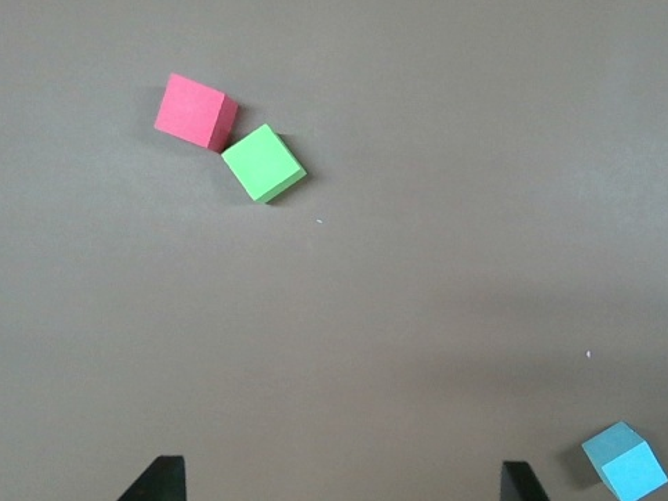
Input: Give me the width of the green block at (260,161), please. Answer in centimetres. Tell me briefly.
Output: Approximately 6.0 cm.
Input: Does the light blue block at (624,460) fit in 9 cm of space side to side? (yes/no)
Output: Yes
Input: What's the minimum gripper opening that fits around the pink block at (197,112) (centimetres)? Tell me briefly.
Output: I'd estimate 7.6 cm.
